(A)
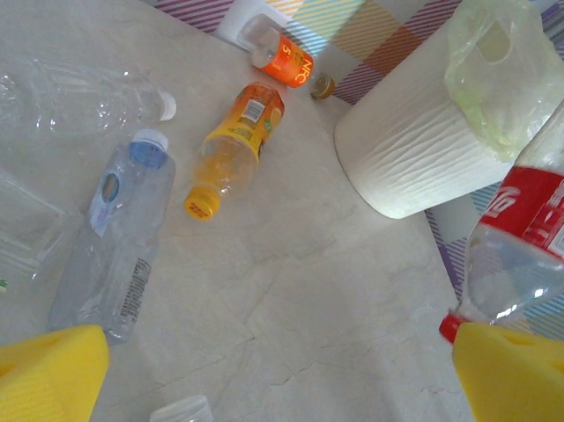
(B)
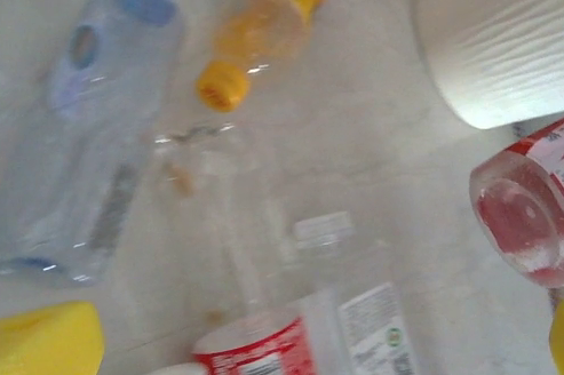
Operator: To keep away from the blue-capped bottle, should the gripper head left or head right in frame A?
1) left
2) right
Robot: 2
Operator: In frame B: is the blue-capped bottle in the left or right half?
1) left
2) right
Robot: 1
